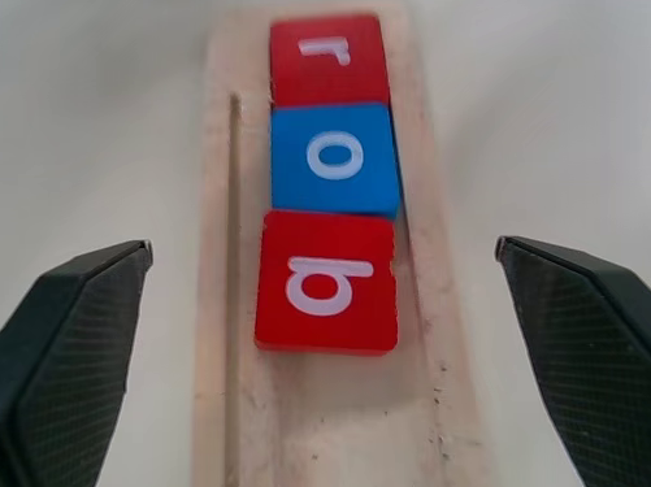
### Is the red block at (328, 282) thinner than 1 cm in width? True or false?
False

### Where is the wooden tray at (325, 440) vertically in the frame compared to the red block at (328, 282), up or down?
Down

